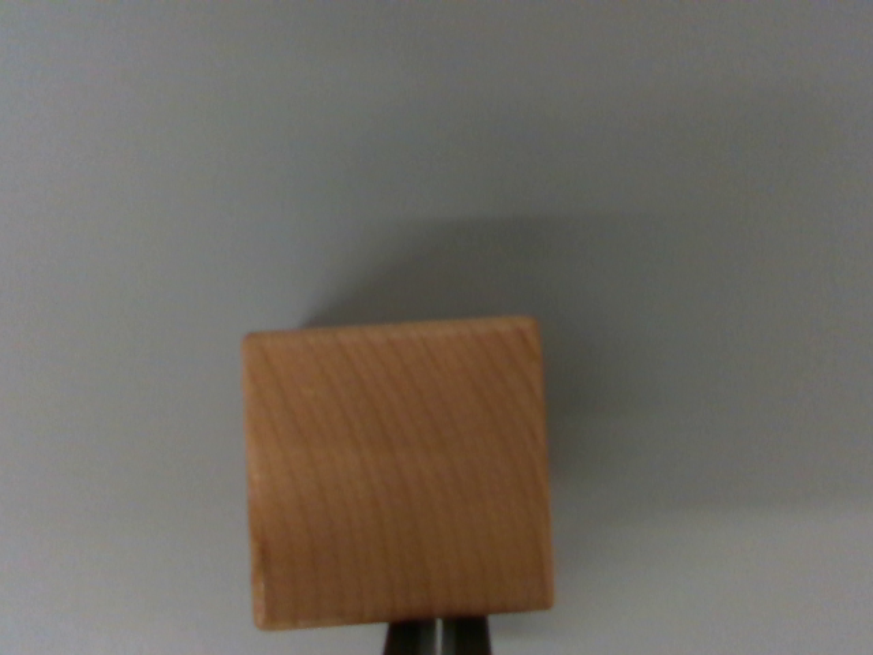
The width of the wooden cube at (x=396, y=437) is 4.2cm.
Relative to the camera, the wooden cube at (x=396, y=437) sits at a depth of 11.8cm.
